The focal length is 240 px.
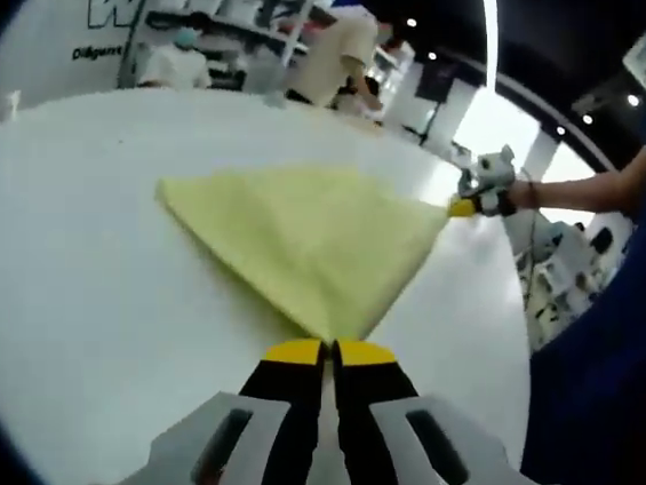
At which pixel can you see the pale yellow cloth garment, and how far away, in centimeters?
[304,237], 22.0 centimeters

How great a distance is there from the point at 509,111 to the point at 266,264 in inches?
222.54

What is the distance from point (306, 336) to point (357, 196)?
0.233 metres

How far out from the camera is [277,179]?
29.2 cm

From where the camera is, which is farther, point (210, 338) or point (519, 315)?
point (519, 315)

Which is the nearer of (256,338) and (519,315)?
(256,338)

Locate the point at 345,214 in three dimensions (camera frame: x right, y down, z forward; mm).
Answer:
(26, -32, 281)

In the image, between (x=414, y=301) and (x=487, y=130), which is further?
(x=487, y=130)

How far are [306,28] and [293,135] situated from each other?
291.2 cm

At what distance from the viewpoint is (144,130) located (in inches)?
11.78

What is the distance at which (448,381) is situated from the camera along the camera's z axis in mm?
152

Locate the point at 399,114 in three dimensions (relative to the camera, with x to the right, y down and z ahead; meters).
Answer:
(1.617, -2.680, 4.462)

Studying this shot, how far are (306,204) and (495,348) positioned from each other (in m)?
0.270

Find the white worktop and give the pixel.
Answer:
(81, 254)

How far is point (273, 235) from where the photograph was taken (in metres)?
0.208

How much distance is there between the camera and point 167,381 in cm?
9.3

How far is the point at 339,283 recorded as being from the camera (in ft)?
0.625

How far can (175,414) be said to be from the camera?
81mm

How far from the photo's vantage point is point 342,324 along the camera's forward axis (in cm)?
15.8
